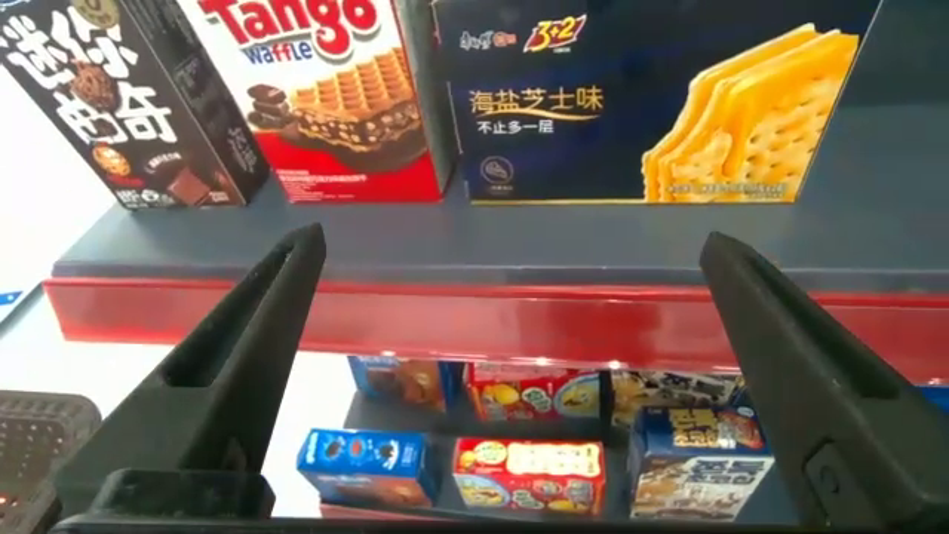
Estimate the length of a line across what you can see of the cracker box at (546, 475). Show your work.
Actual span ≈ 14.5 cm
Endpoints: (455, 470), (604, 479)
Span in the image = √((604 − 455)² + (479 − 470)²) = 149 px
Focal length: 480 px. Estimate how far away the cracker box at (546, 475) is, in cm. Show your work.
Distance from the camera = focal length × actual span ÷ span in the image = 480 × 14.5 ÷ 149 = 46.7 cm
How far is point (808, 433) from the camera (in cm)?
8.5
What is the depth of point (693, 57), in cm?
18.5
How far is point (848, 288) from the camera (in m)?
0.19
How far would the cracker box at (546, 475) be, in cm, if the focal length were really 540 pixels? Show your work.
Distance from the camera = focal length × actual span ÷ span in the image = 540 × 14.5 ÷ 149 = 52.6 cm
